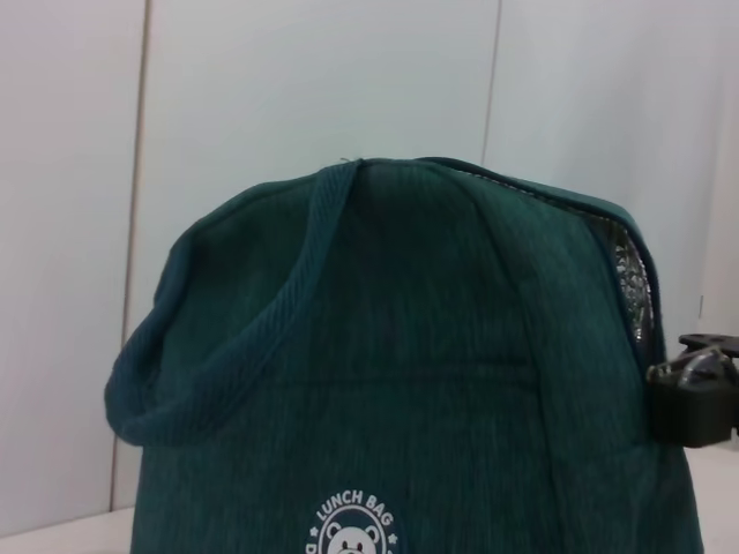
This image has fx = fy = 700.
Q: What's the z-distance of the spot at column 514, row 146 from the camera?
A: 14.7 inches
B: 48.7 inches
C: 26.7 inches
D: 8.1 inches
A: C
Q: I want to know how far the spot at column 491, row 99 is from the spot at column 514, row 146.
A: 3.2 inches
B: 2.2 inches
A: B
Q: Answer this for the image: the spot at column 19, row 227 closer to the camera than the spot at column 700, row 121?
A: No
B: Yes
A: B
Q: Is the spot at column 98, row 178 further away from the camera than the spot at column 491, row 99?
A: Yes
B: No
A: B
